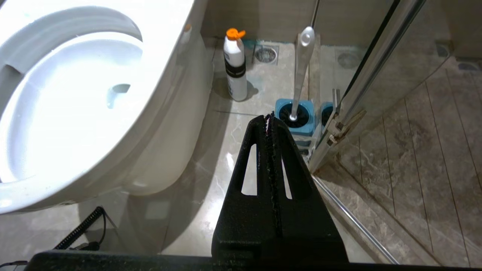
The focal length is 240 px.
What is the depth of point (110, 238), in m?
0.696
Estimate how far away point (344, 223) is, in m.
0.656
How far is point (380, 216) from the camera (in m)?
0.631
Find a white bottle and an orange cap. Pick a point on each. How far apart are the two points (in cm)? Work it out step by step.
White bottle: at (235, 60), depth ~ 70.2 cm
Orange cap: at (233, 35), depth ~ 65.0 cm
Offset across the image ~ 5.4 cm
Depth offset = 70.2 - 65.0 = 5.2 cm
Total distance = sqrt(offset across the image**2 + depth offset**2) = sqrt(5.4**2 + 5.2**2) = 7.5 cm
